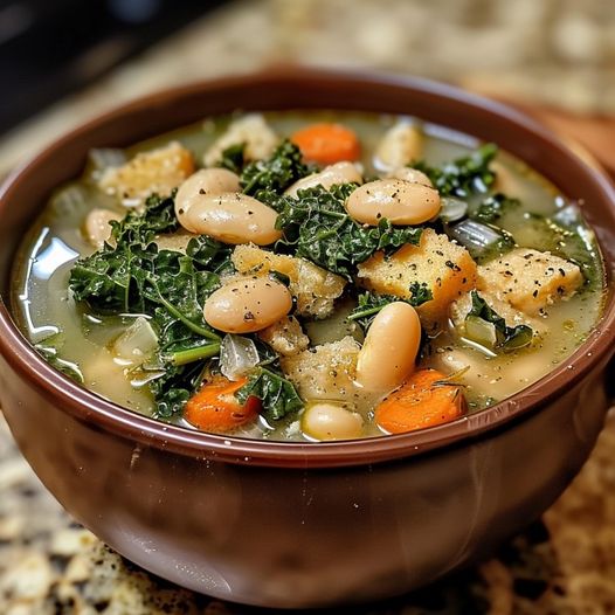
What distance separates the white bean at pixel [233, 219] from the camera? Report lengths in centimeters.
Looks like 31.1 cm.
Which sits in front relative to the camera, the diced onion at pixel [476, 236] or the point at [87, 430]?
The point at [87, 430], it seems.
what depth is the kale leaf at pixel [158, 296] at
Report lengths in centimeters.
Roughly 30.7 cm.
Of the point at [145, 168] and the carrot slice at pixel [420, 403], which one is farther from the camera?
The point at [145, 168] is further away.
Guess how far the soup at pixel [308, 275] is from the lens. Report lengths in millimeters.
I'd say 306 mm.
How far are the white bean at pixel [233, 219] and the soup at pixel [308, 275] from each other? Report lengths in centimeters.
Roughly 2.0 cm in a straight line.
